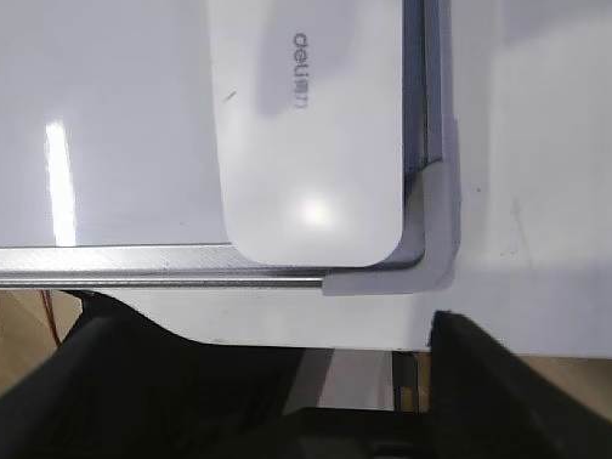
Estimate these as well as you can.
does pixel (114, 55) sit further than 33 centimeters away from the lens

No

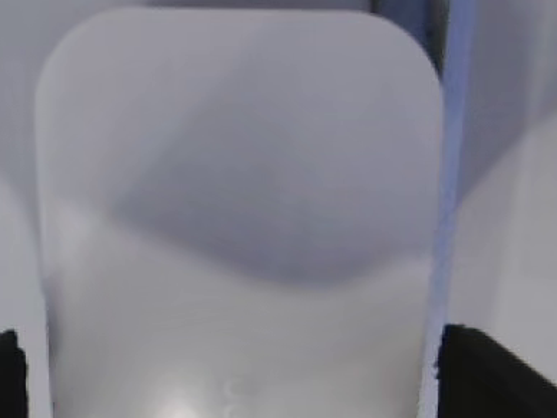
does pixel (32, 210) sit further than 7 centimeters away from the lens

Yes

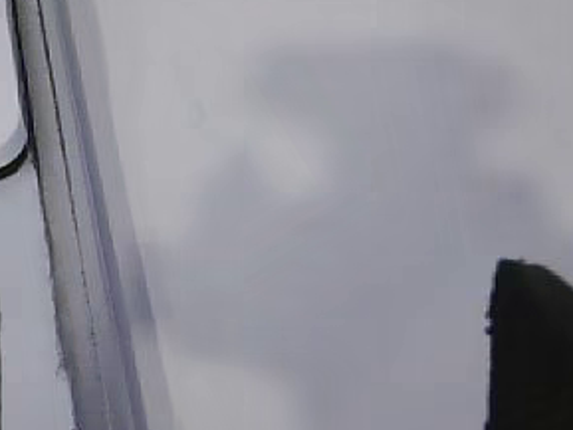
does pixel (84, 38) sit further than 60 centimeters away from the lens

No

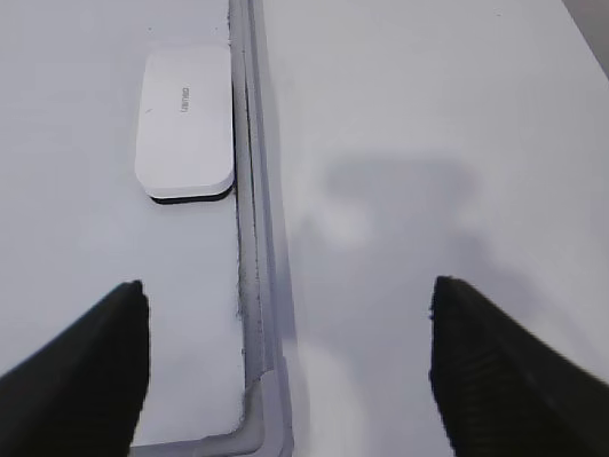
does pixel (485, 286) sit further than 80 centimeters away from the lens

No

